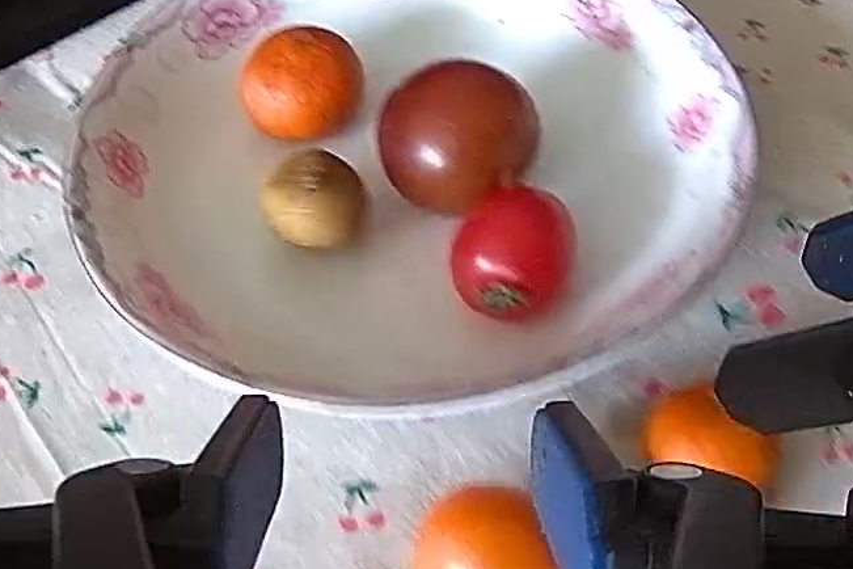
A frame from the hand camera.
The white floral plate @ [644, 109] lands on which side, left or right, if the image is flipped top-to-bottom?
right
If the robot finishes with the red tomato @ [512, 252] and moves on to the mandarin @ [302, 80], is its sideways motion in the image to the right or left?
left
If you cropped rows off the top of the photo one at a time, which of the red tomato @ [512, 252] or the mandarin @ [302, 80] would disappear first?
the mandarin
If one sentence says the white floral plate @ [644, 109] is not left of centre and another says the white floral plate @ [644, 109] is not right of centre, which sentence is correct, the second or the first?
the first
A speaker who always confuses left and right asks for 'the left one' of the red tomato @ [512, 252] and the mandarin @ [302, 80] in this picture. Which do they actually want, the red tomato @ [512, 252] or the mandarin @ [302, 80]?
the red tomato
